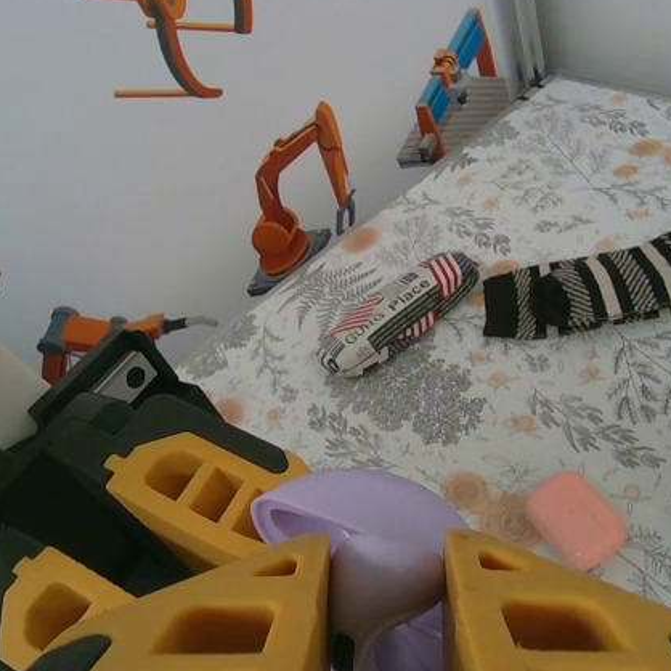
Prompt: Want the striped sock @ x=591, y=292 farther from the image centre? Push it from which side, left or right?
Response: left

Prompt: If the printed roll is towed to the left on screen, is it being pulled toward the striped sock @ x=591, y=292?
Response: no

